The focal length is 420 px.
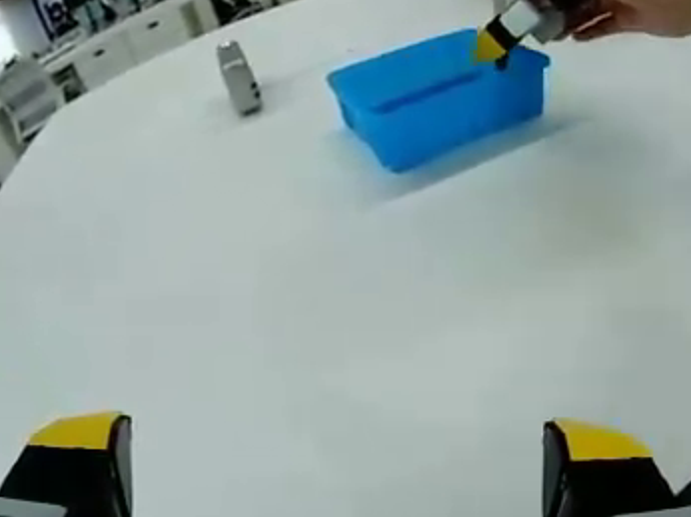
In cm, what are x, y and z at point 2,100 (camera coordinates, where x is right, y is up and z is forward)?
(-232.3, 99.6, 199.2)

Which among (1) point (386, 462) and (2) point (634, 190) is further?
(2) point (634, 190)

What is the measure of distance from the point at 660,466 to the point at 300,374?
18.7 cm

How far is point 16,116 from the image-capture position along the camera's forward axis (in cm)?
210.1

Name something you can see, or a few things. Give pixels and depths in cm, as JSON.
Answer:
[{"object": "container", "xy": [438, 96], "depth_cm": 27.9}]

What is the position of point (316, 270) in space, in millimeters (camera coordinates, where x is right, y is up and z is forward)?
(-18, -8, 267)

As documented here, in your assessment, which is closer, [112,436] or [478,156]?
[112,436]

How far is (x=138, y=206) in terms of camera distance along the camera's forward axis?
1.262 feet

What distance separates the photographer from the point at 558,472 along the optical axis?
8.2cm

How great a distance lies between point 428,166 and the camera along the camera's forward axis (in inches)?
12.30

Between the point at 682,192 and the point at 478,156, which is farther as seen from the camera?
the point at 478,156

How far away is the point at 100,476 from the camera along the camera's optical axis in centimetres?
7.1

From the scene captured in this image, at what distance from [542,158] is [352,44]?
38.1 cm

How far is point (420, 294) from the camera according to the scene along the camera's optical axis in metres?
0.234

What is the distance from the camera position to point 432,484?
0.163 m

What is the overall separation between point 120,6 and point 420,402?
5.823m

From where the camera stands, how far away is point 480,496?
0.501 feet

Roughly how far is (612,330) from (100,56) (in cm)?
286.2
